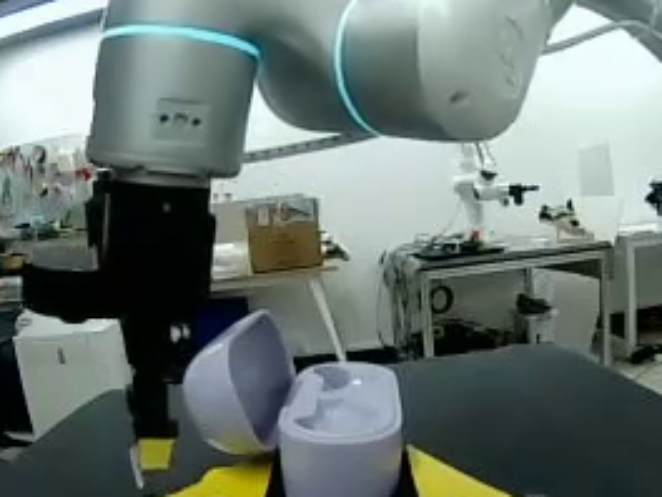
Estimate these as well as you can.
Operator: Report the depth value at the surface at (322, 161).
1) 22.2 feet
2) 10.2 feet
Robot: 2
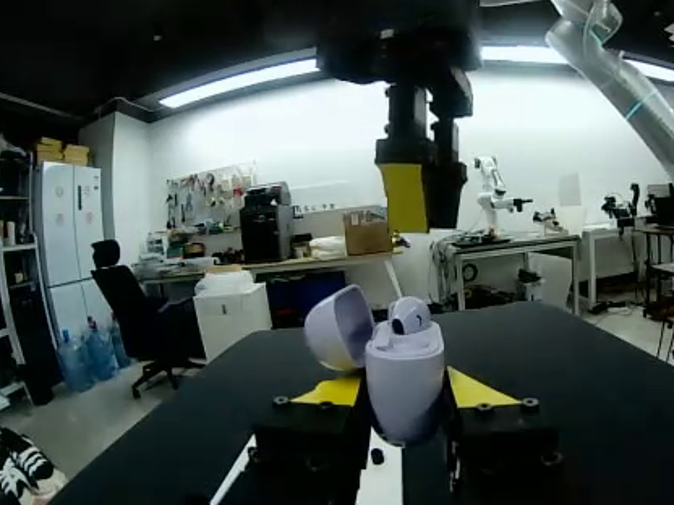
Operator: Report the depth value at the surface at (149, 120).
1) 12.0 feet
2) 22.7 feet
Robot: 1
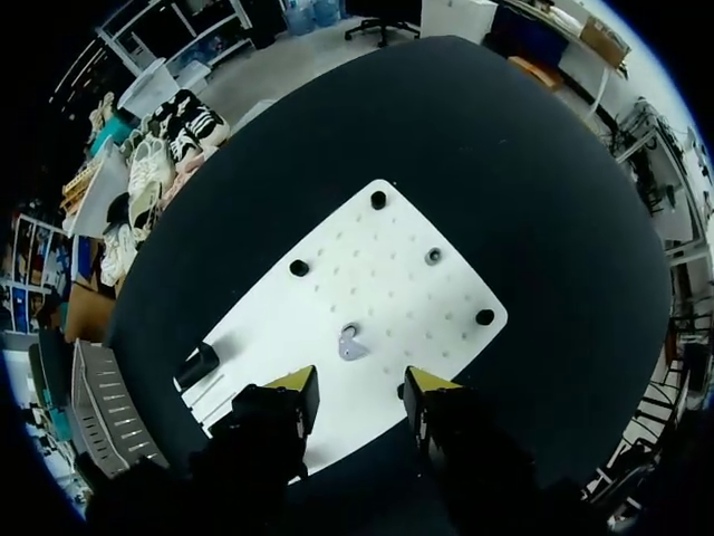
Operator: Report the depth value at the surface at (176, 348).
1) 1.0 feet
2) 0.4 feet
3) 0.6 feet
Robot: 3
